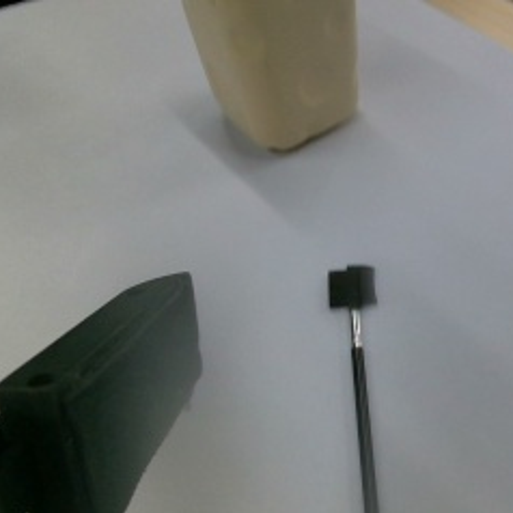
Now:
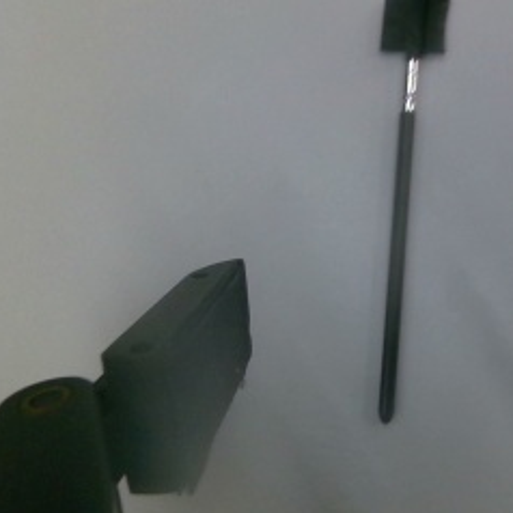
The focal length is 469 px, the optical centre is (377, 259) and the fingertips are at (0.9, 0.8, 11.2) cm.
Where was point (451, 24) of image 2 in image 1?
[378, 286]
